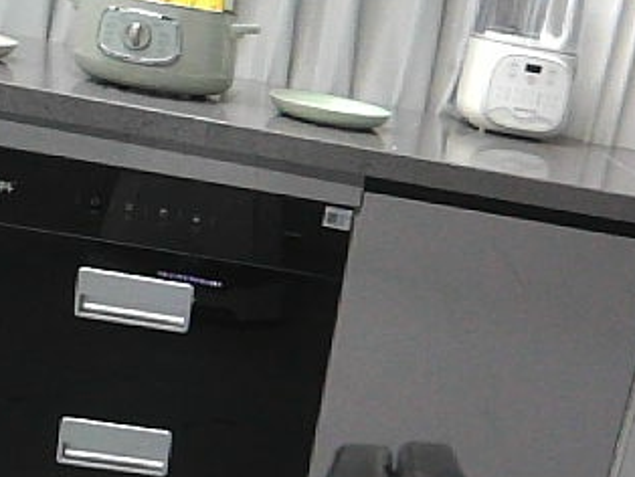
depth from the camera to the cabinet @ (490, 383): 1.495m
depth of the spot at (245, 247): 1.463m
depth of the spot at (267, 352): 1.503m
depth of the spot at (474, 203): 1.426m
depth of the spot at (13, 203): 1.455m
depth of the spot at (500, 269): 1.448m
